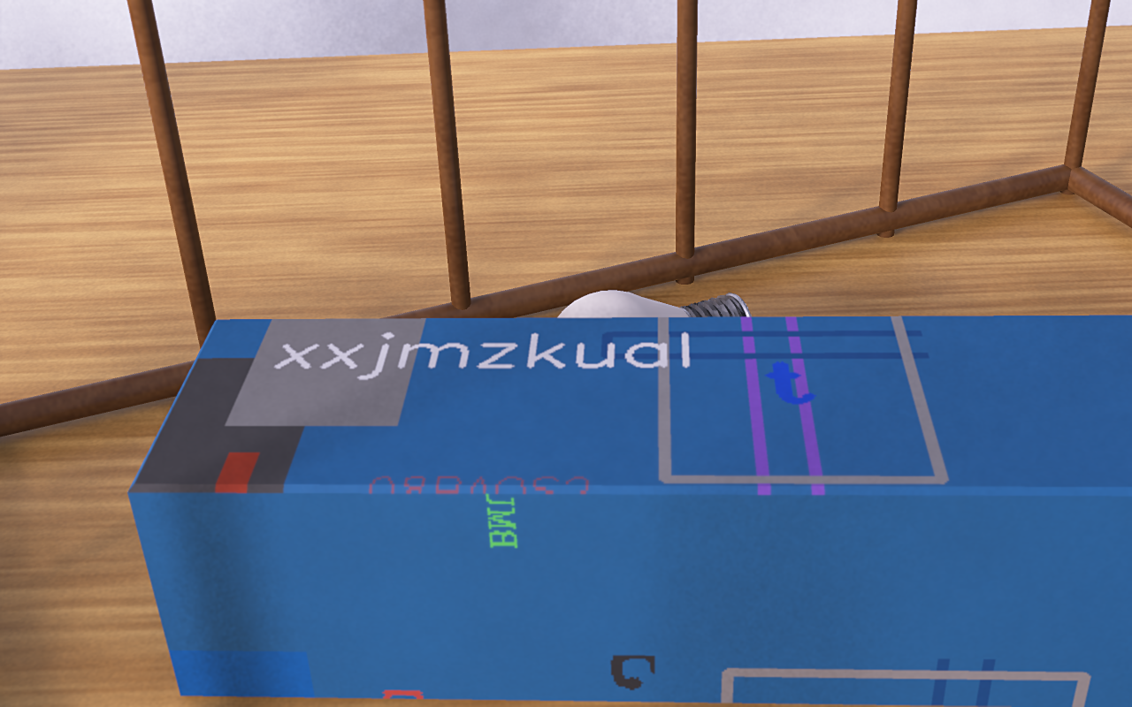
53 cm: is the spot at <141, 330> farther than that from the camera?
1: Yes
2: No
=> 2
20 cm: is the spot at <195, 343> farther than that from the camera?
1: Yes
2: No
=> 1
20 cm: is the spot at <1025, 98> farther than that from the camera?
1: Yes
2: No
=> 1
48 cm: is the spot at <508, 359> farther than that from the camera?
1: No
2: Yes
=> 1
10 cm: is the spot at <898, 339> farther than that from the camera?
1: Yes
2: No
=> 1
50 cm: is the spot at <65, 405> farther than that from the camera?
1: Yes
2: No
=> 2
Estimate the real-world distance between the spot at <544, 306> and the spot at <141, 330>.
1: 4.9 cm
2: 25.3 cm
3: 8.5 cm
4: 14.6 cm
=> 3
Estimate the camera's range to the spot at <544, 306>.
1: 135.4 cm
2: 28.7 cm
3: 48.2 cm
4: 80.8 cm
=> 2
